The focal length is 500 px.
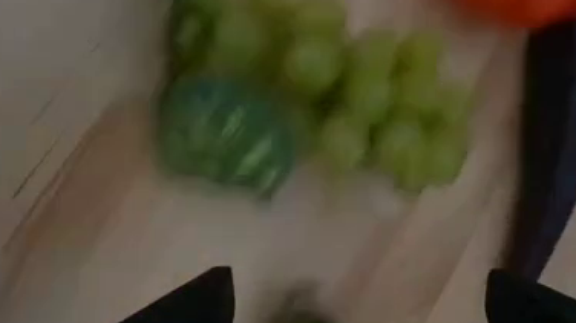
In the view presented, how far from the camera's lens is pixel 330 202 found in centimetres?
22.6

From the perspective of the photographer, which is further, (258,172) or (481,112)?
(481,112)

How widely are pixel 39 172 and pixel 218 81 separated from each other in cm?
7.6

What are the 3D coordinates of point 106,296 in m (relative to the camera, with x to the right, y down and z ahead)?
(-0.069, 0.052, 0.191)

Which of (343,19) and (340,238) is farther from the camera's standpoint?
(340,238)

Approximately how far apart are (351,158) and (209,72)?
5.4cm

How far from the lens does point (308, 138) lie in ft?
0.547

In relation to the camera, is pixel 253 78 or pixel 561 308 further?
pixel 253 78

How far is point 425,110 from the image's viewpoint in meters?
0.179

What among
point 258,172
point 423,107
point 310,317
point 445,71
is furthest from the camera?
point 445,71

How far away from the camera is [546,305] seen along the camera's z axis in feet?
0.263

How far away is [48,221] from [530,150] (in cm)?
23.3

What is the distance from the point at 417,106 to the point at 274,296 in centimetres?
10.4

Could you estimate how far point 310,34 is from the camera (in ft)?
0.552

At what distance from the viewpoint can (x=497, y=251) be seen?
271 millimetres

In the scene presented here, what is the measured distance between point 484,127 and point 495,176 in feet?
0.094

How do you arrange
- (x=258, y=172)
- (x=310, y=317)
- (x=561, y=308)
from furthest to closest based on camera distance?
(x=310, y=317), (x=258, y=172), (x=561, y=308)

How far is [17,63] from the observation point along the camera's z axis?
0.175m

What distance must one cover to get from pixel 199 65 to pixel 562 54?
7.37 inches

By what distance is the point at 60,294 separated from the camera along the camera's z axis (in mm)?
185

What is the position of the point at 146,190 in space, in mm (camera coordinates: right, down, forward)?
(-54, 12, 194)

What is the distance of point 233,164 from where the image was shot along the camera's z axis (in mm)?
160

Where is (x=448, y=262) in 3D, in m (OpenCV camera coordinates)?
(0.086, 0.054, 0.257)
